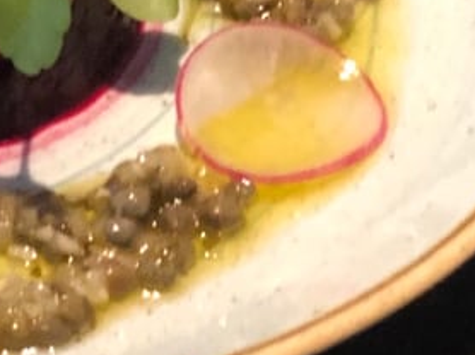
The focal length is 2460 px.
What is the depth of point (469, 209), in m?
0.343
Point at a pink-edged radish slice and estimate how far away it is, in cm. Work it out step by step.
Pixel: (275, 104)
Edge pixels: (176, 86), (387, 125)
Size in the image = sqrt((387 - 176)^2 + (125 - 86)^2) = 215 px
True size ≈ 3.4 cm
Depth = focal length * true size / size in the image = 2460 * 3.4 / 215 = 38.9 cm
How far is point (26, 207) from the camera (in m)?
0.384
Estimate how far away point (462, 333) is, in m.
0.358
